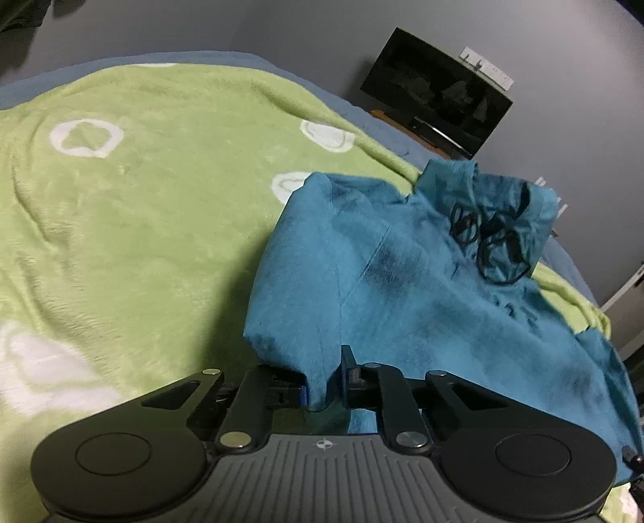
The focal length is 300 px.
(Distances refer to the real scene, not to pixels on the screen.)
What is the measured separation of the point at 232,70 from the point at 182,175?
0.345m

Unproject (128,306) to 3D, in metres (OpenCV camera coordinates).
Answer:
(-0.131, 0.017, 0.172)

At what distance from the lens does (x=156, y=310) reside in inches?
7.03

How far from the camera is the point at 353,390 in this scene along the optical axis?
3.94 inches

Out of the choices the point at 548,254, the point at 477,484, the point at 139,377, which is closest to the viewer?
the point at 477,484

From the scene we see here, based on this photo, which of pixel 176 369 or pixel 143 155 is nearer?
pixel 176 369

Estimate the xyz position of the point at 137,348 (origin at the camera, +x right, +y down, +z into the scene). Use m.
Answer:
(-0.115, 0.042, 0.159)

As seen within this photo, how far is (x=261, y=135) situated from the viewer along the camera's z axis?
1.347 ft

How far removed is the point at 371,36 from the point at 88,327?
2.026 meters

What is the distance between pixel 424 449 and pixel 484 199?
1.922 ft

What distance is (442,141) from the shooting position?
1555mm

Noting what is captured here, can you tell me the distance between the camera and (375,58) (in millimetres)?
1472

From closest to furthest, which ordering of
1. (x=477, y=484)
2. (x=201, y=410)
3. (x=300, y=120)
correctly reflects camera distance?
1. (x=477, y=484)
2. (x=201, y=410)
3. (x=300, y=120)

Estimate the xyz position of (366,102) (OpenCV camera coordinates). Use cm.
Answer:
(26.7, -112.2, 164.5)

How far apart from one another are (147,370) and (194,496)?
0.462 feet

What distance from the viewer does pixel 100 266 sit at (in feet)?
0.598

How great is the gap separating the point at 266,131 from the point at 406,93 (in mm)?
1452

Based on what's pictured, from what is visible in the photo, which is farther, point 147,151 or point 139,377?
point 147,151

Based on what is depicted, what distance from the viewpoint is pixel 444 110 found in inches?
56.63

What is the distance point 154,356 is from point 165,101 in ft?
1.279

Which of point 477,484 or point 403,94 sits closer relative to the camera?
point 477,484

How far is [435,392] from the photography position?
0.280 ft

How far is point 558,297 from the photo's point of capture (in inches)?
22.75
